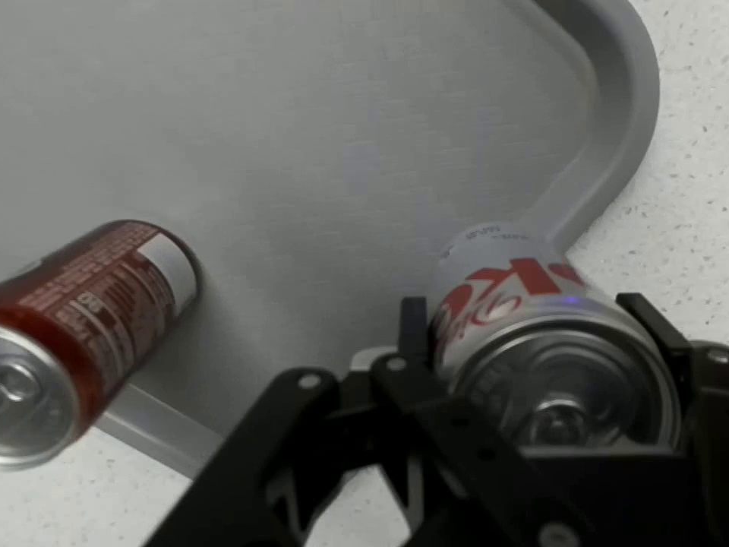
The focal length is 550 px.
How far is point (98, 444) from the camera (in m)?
0.307
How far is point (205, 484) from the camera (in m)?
0.087
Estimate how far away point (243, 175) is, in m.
0.252
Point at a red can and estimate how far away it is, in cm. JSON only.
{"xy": [39, 346], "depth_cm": 16.5}
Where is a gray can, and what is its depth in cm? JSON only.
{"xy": [549, 358], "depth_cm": 12.9}
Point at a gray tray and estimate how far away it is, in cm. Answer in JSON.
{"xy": [316, 130], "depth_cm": 24.5}
